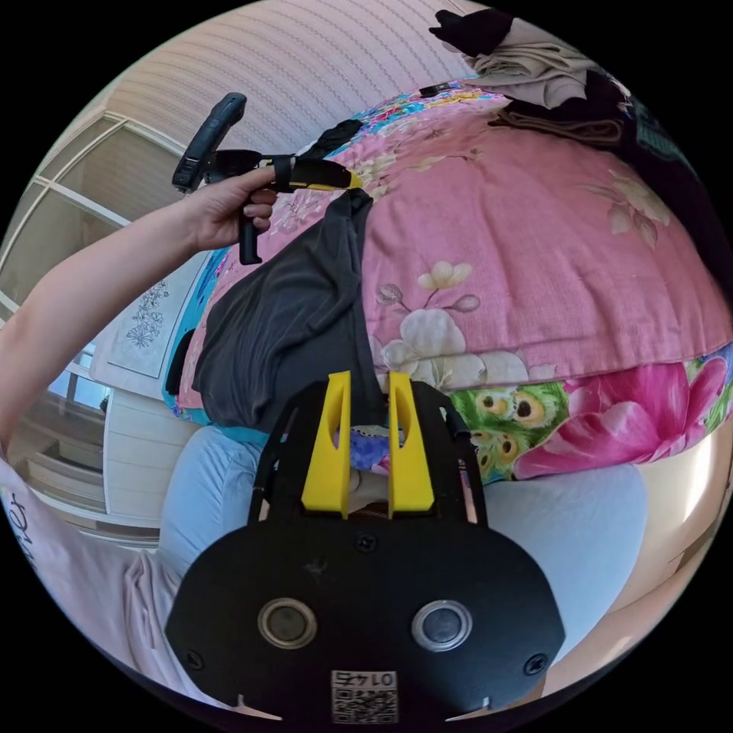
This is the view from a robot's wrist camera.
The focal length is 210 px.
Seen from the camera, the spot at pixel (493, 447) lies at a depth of 14 cm.
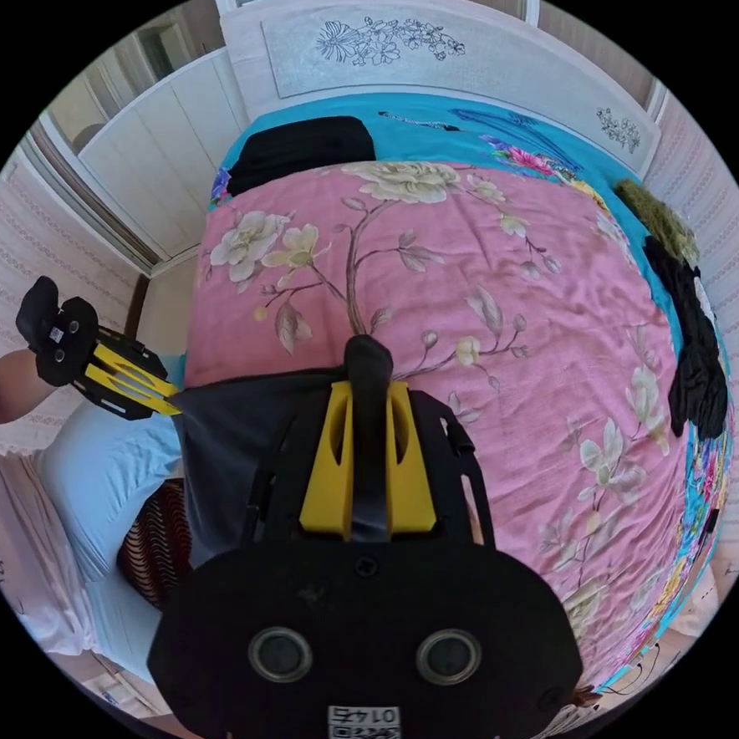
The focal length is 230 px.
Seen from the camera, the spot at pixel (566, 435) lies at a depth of 19 cm.
